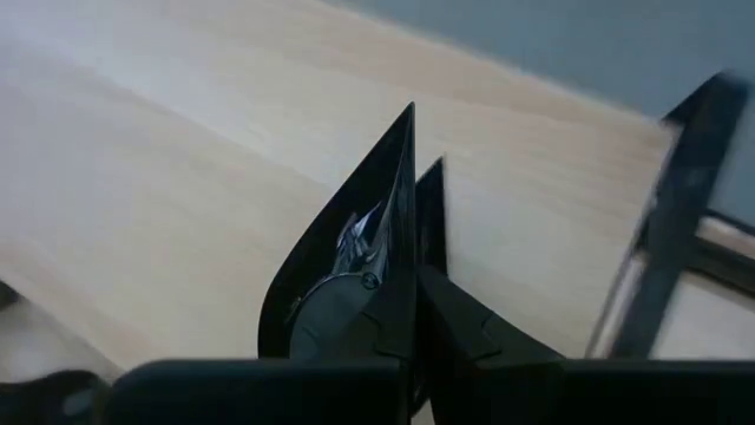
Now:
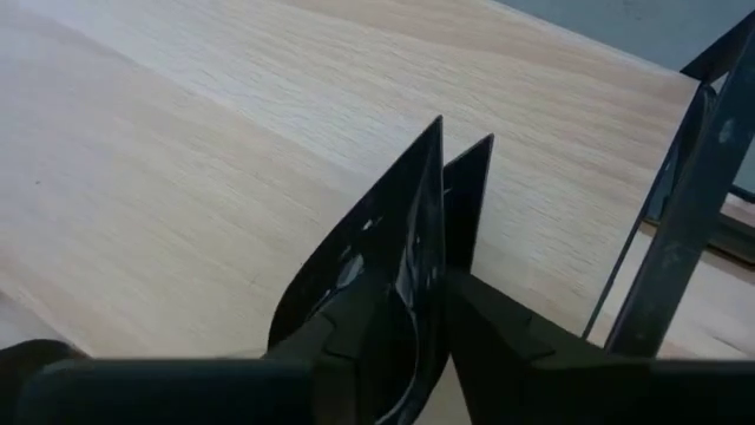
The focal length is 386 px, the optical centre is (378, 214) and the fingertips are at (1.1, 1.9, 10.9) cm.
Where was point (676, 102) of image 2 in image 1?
[655, 146]
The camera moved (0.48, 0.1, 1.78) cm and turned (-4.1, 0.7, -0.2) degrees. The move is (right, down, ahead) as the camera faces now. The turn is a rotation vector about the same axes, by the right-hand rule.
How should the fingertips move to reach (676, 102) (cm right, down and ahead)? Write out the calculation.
In image 1: (655, 146)
Lens distortion: small
With the camera's turn undone = (655, 146) rotated by (4.1, -0.7, 0.2) degrees = (652, 119)
Parallax in x = 652 - 676 = -24 px
Pixels from centre = 652 - 378 = 274 px
Depth = (focal length × move right - pixels from centre × move ahead) / parallax = (386 × 0.48 - 274 × 1.78) / (-24) = (185.28 - 487.72) / (-24) = -302.44 / (-24) = 12.6 cm
Right of the camera ≈ 9.9 cm
Down from the camera ≈ -3.7 cm
From the fingertips = (right, down, depth) - fingertips = (9.9, -3.7, 12.6) - (1.1, 1.9, 10.9) = (8.8, -5.6, 1.7) cm
Between the fingers? no
